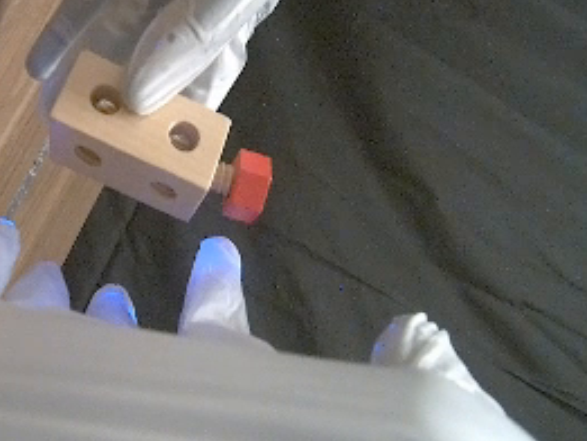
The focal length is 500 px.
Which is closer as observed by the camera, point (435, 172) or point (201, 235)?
point (201, 235)

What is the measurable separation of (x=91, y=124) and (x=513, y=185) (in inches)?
31.89

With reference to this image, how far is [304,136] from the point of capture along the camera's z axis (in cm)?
78.4

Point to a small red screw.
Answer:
(246, 187)

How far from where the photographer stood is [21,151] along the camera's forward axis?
1.114 feet

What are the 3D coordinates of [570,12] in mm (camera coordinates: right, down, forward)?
(447, -326, 1024)

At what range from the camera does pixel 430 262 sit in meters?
0.795

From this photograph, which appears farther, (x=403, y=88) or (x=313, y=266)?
(x=403, y=88)

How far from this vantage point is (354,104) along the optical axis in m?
0.828

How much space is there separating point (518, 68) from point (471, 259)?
0.327m

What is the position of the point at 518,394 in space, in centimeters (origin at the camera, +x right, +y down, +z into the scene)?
(29.0, 22.1, 78.1)

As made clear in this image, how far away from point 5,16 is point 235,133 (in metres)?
0.500

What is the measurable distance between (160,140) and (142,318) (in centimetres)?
48.5

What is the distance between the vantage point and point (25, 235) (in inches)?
16.42

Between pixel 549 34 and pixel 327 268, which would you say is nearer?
pixel 327 268

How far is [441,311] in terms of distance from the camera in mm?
777

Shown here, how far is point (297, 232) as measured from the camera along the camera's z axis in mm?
735

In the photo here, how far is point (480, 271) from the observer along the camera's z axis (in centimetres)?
81.8
